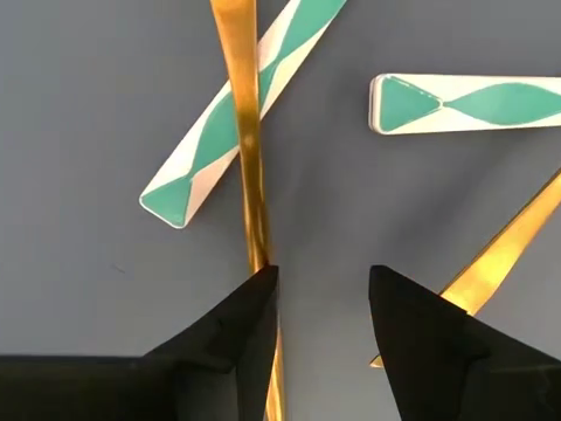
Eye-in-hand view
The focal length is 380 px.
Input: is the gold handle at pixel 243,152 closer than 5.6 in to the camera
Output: Yes.
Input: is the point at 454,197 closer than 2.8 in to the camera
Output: No.
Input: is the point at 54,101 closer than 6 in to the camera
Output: Yes.
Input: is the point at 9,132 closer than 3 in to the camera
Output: No.
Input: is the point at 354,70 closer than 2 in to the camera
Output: No.
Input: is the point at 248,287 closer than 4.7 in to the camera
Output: Yes.
